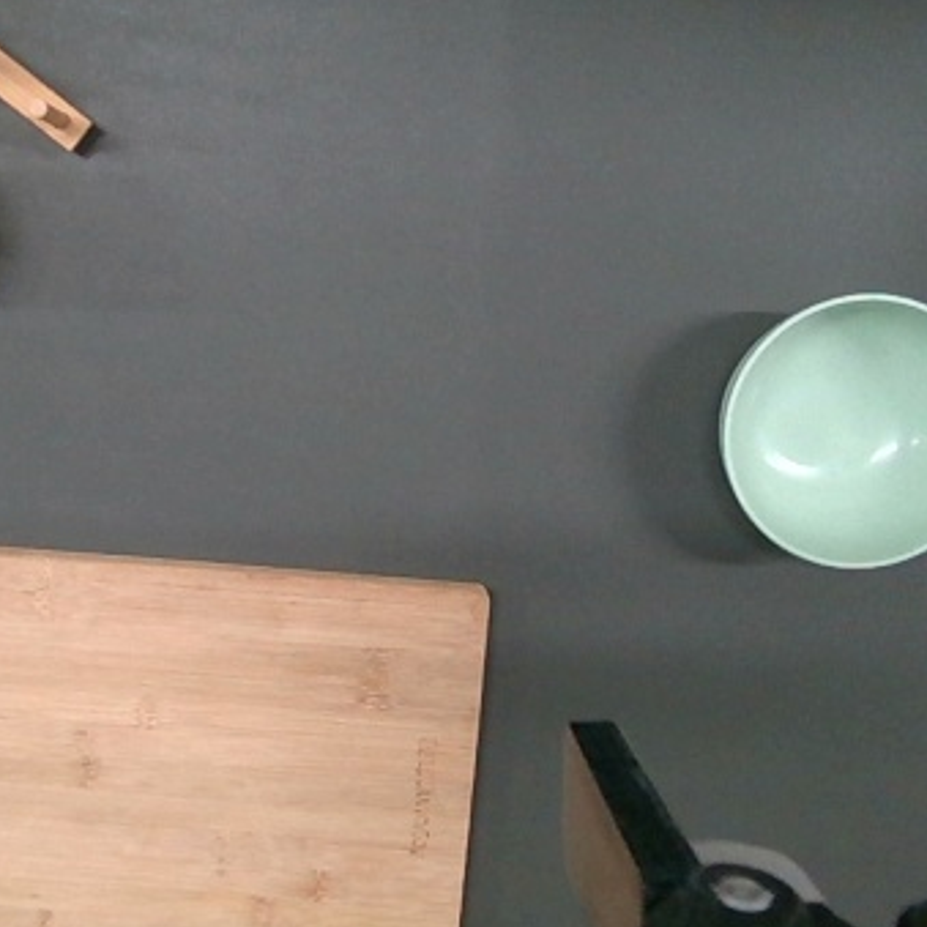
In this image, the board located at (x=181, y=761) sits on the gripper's left.
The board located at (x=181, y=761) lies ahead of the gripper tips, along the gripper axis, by 16.0 in.
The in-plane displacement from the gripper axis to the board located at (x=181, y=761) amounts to 2.8 in left and 7.0 in down.
